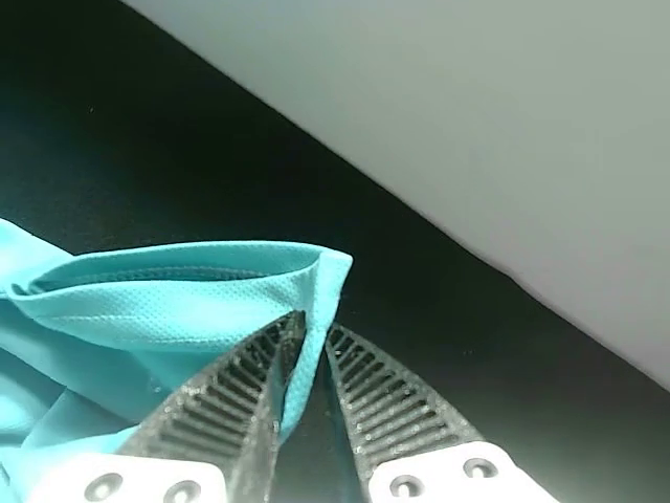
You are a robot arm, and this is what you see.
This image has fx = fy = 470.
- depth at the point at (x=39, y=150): 27.2 cm
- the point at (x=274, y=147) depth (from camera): 33.6 cm
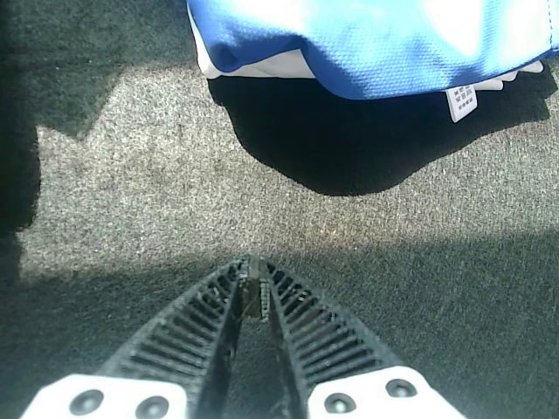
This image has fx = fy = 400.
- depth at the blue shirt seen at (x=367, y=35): 13.5 cm
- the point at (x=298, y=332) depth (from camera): 9.8 cm
